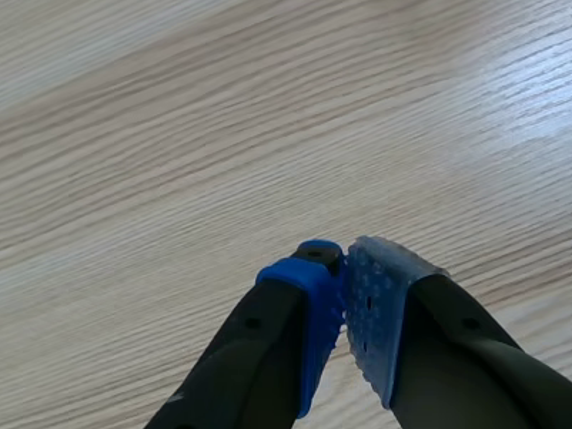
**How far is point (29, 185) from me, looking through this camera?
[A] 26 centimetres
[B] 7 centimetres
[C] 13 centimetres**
[A] 26 centimetres

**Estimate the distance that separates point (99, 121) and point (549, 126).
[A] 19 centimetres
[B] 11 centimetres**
[A] 19 centimetres

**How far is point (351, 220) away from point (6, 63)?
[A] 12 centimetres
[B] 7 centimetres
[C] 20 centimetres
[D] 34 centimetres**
[C] 20 centimetres

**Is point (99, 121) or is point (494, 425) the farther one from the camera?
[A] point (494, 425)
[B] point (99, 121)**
[B] point (99, 121)

